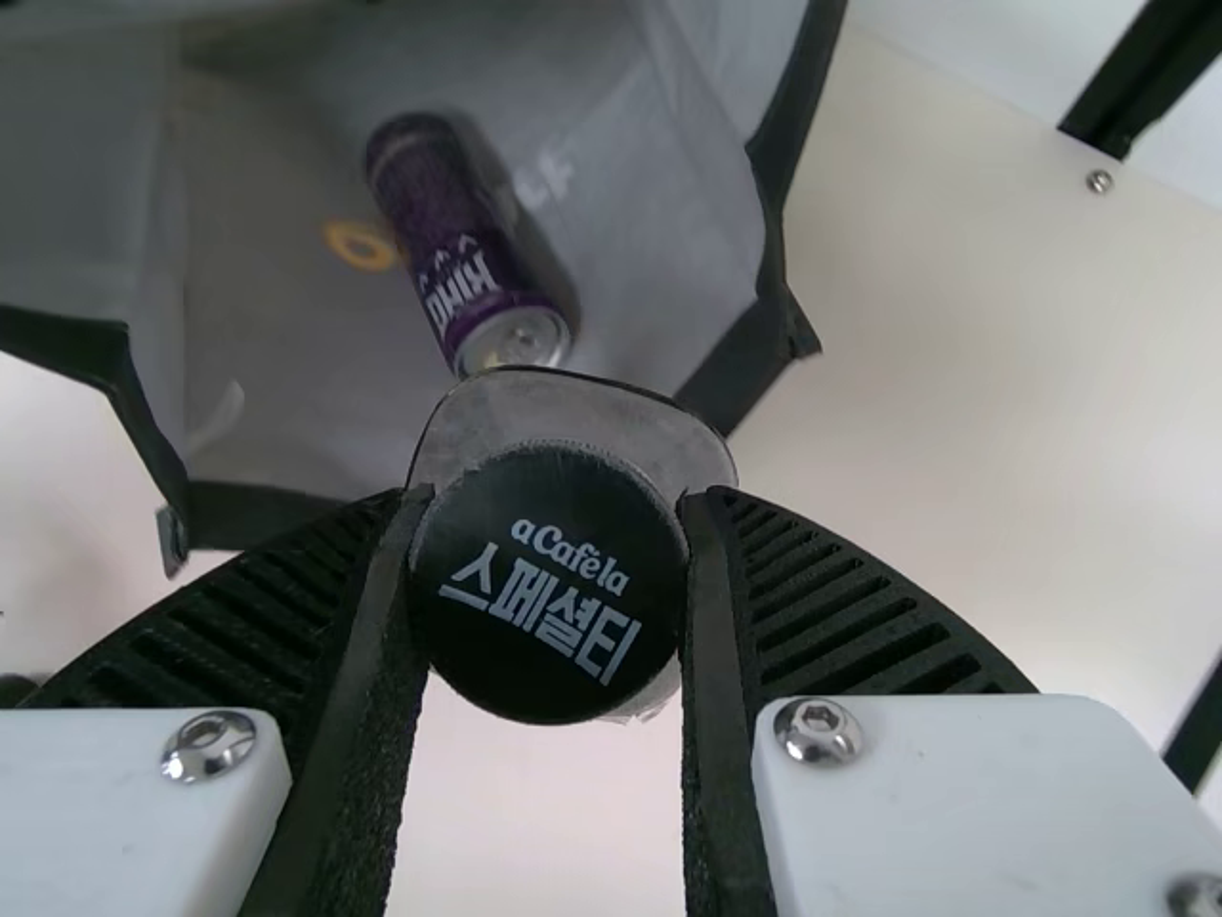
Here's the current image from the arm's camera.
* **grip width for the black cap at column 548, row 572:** 3.6cm
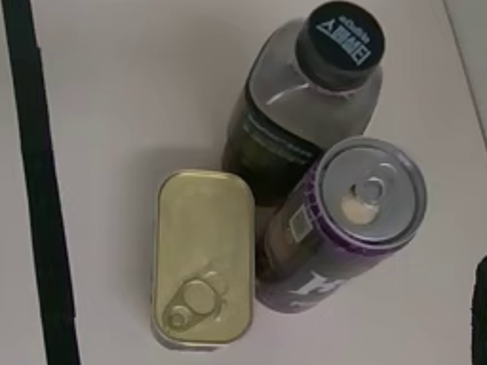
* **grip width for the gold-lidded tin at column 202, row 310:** 5.5cm
